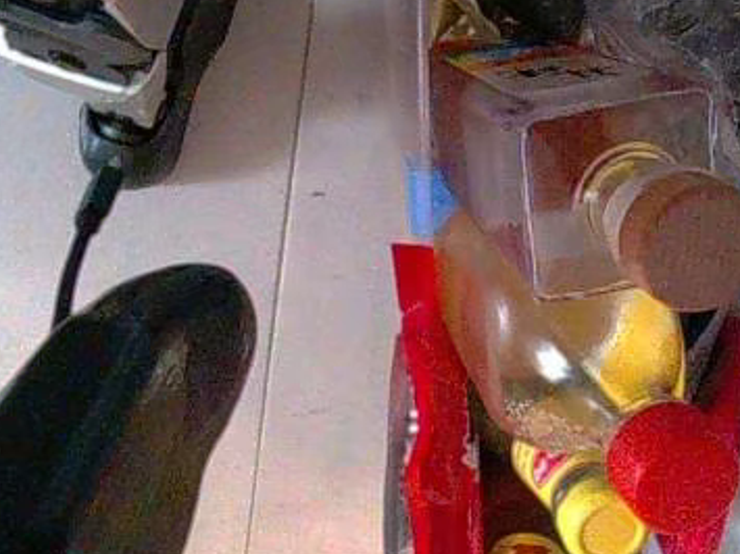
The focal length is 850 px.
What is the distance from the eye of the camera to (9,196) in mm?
598

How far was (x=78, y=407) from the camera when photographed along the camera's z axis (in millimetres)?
68

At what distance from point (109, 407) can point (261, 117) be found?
546mm

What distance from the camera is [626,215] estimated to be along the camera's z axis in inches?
6.13

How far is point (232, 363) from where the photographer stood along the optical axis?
0.097 m

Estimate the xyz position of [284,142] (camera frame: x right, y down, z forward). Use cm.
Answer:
(-6.1, -9.7, 60.7)

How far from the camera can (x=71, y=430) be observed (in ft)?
0.216

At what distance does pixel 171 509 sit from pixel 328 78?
539 mm

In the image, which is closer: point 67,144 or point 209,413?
point 209,413

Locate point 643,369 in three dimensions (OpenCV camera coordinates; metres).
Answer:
(0.073, 0.025, 0.226)

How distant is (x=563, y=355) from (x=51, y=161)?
46.4cm

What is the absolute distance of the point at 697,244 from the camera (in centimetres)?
15.3

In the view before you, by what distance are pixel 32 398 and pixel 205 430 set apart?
0.91 inches

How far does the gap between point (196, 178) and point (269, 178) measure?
5.2 centimetres

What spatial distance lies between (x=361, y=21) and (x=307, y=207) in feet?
0.459

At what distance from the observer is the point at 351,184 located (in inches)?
24.53

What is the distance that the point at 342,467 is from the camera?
2.348 feet

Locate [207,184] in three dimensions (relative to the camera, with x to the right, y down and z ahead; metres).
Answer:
(-0.116, -0.067, 0.610)

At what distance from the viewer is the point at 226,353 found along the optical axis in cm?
9.3

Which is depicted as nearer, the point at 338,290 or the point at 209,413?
the point at 209,413
